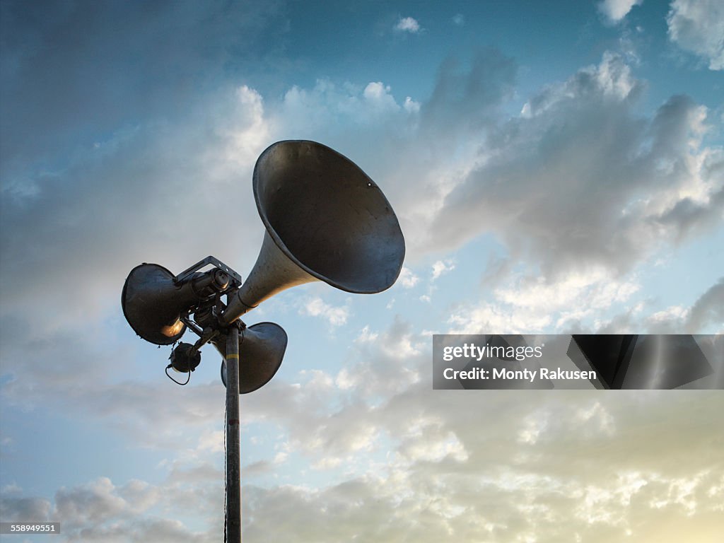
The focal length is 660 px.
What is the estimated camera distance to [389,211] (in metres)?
10.5

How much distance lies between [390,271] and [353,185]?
1.52m

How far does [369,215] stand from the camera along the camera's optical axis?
10.5 metres

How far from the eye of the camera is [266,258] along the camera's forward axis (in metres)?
9.78

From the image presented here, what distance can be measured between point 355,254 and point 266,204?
161cm

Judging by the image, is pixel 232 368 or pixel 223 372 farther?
pixel 223 372

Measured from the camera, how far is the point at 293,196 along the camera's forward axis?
10.1 m

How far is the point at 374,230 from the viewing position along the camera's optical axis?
10398 mm

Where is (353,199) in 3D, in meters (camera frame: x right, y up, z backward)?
(-0.14, 1.14, -10.41)

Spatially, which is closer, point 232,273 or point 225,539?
point 225,539

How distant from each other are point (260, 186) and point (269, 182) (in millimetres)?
389

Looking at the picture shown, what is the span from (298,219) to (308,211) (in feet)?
0.64

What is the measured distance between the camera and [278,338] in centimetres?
1252

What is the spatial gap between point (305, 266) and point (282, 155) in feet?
6.13

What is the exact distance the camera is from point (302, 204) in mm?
10203

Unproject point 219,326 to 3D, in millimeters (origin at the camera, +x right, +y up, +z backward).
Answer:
(-2309, -888, -10727)

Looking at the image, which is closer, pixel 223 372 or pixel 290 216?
pixel 290 216

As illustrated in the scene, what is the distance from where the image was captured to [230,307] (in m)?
10.5

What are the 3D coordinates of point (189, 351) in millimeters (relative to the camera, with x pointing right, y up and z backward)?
(-2873, -1327, -11047)

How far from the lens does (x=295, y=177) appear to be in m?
10.1

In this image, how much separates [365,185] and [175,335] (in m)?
4.01
